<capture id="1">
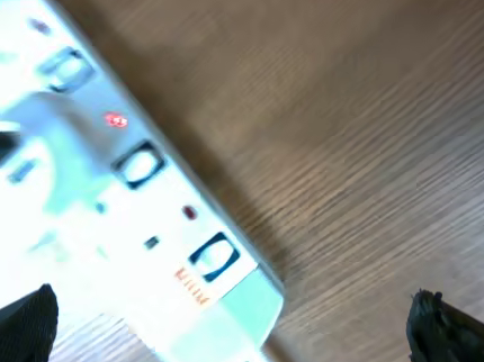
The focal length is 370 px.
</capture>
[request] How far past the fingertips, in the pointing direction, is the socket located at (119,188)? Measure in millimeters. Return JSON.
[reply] {"estimate_mm": 77}
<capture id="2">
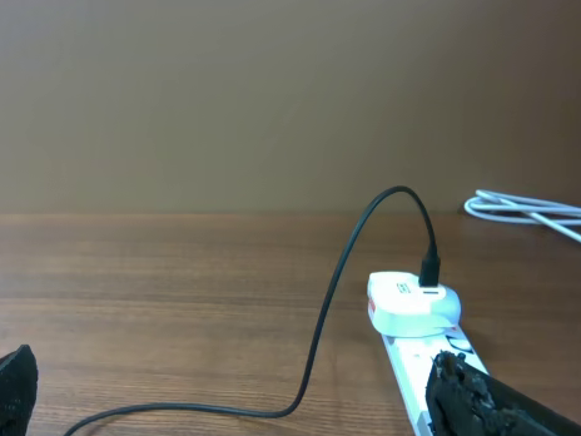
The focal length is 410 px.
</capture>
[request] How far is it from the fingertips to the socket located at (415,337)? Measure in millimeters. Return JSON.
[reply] {"estimate_mm": 281}
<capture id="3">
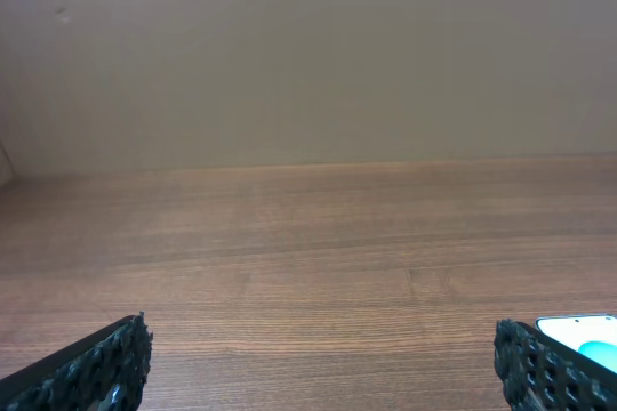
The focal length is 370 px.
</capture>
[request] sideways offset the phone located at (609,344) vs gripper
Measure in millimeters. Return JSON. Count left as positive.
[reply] {"left_mm": -215}
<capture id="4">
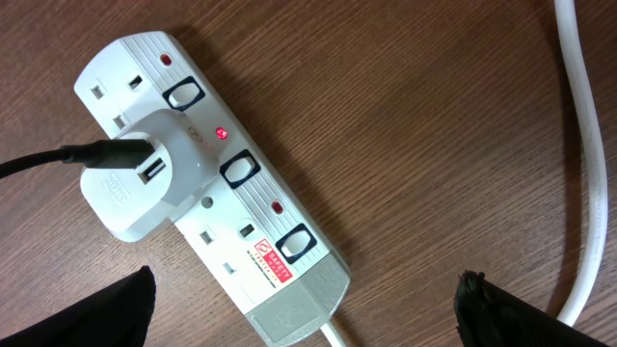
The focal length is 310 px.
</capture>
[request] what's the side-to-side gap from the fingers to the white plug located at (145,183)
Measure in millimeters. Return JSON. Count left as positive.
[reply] {"left_mm": 78}
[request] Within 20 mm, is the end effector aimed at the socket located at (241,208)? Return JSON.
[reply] {"estimate": false}
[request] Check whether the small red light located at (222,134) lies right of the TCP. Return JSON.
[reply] {"estimate": false}
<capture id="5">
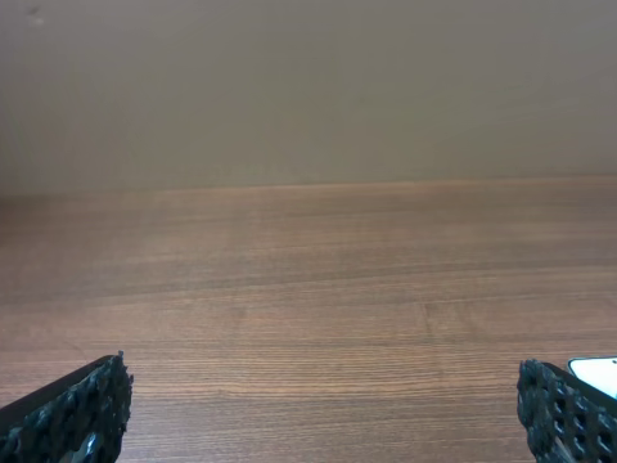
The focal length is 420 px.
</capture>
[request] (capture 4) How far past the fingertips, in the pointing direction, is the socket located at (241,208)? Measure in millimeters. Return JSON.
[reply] {"estimate_mm": 84}
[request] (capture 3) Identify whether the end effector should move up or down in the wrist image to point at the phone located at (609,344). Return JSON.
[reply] {"estimate": "down"}
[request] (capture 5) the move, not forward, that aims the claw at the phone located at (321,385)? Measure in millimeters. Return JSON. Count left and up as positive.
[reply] {"left_mm": 7, "up_mm": -161}
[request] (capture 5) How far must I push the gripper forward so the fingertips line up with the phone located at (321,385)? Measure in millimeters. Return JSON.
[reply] {"estimate_mm": 153}
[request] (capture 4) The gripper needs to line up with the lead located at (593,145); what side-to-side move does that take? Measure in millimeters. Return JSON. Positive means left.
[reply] {"left_mm": -159}
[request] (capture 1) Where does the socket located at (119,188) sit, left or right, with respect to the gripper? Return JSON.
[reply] {"estimate": "left"}
